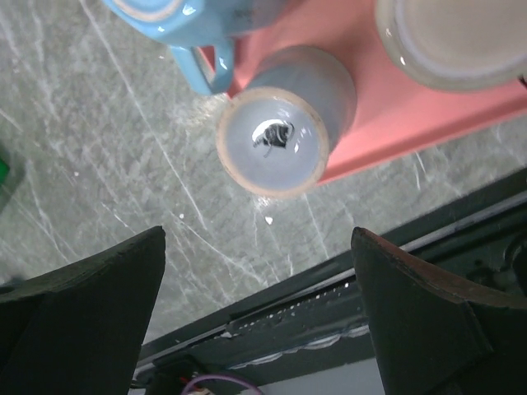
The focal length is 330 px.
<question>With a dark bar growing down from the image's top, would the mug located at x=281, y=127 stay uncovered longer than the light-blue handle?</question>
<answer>yes</answer>
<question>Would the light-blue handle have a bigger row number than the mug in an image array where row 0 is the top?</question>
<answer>no</answer>
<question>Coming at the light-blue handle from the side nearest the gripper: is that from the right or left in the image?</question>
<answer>right</answer>
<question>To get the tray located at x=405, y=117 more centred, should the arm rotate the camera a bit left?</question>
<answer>no</answer>
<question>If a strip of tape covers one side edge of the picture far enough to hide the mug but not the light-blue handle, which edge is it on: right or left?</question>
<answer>right</answer>
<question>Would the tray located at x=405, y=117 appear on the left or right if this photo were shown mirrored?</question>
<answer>left</answer>
